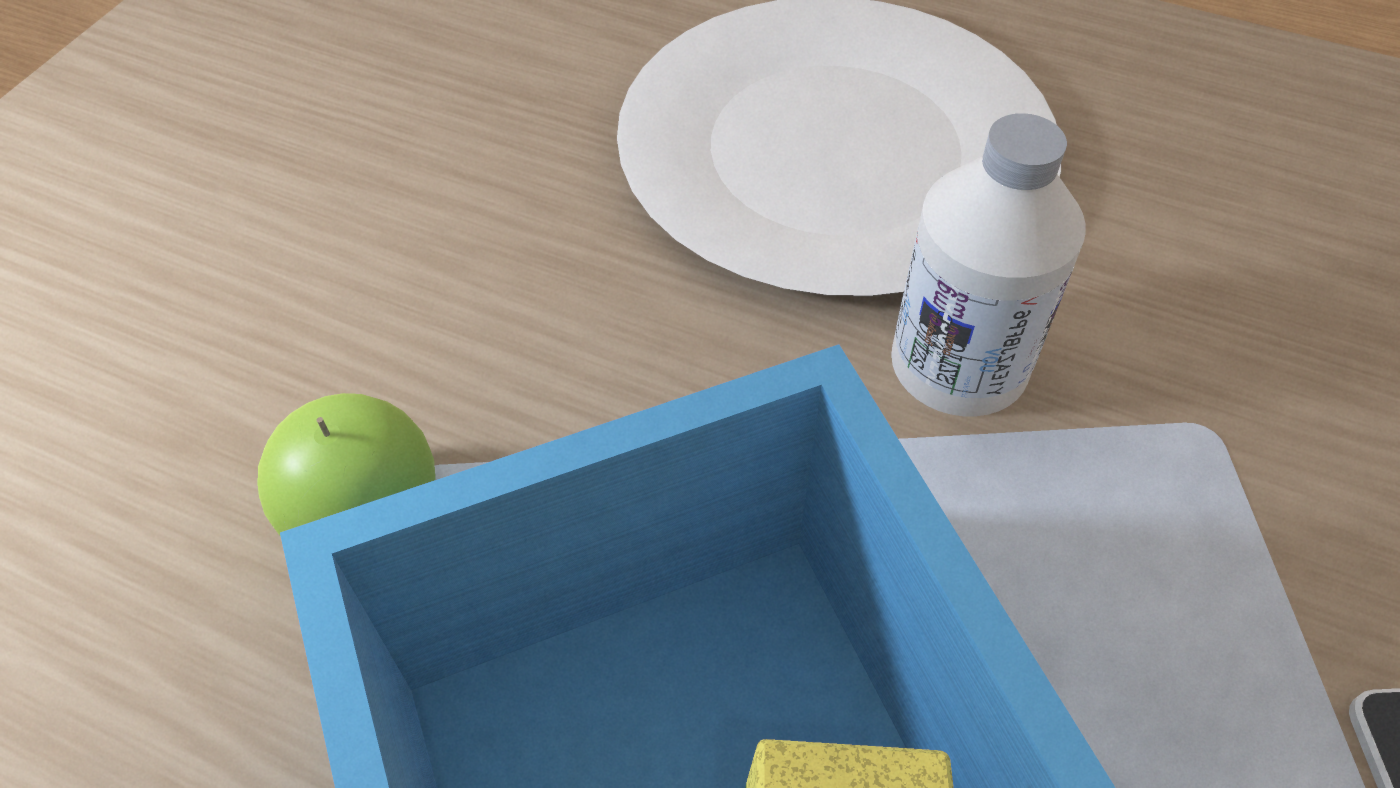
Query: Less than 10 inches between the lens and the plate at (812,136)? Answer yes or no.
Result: no
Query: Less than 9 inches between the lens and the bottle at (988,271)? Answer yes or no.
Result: no
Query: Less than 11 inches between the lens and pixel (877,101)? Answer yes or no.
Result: no
